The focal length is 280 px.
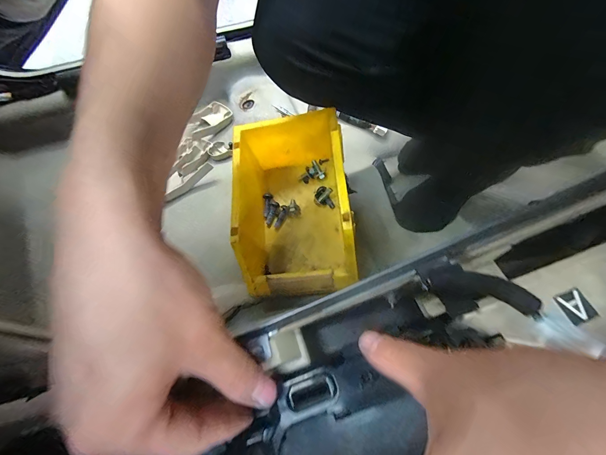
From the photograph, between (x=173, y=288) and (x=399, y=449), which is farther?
(x=399, y=449)

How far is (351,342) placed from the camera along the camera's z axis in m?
0.233

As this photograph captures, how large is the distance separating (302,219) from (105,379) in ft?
1.253

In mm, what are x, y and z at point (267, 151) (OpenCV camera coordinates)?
(-61, -130, 469)

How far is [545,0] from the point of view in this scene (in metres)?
0.401

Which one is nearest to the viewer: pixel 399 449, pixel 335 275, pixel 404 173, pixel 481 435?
pixel 481 435

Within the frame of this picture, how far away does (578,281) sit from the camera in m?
0.236

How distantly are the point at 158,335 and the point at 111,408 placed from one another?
0.029m

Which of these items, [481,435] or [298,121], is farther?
[298,121]

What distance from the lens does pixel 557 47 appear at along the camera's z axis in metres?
0.413

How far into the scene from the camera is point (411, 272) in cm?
19.0

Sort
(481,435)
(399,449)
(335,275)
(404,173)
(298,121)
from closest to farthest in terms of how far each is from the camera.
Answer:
(481,435) → (399,449) → (335,275) → (298,121) → (404,173)

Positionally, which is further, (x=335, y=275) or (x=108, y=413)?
(x=335, y=275)

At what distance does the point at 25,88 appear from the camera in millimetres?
522

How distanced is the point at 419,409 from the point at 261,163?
0.422 meters

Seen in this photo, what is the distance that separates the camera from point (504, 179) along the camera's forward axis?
1.538 ft

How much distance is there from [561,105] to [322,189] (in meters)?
0.371

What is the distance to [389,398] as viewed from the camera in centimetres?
16.5

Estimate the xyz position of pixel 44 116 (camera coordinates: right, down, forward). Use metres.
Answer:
(-0.531, -0.227, 0.548)

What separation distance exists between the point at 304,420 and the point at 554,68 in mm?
566

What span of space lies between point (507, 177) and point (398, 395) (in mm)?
446

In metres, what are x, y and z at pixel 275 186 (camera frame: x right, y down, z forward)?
(-0.050, -0.076, 0.504)

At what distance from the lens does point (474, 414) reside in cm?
10.4
